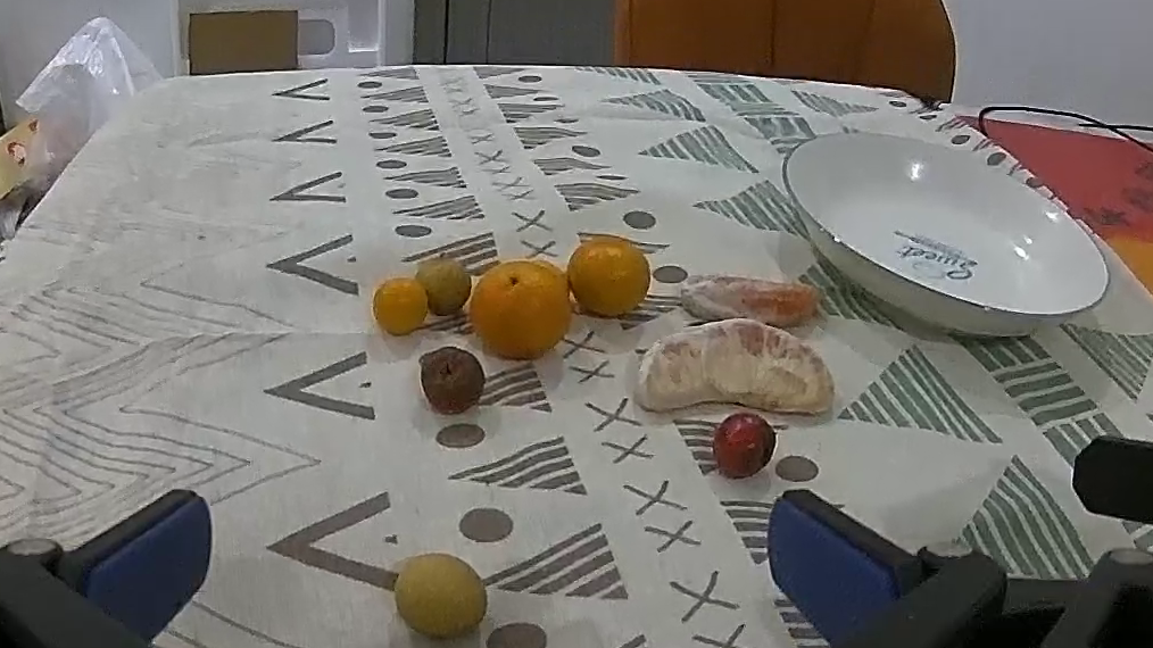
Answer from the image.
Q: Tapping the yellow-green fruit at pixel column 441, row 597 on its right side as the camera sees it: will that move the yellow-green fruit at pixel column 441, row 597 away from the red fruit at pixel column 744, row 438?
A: yes
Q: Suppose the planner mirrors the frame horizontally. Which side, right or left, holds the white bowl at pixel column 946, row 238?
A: left
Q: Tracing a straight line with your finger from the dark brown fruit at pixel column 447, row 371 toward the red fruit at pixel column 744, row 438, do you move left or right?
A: right
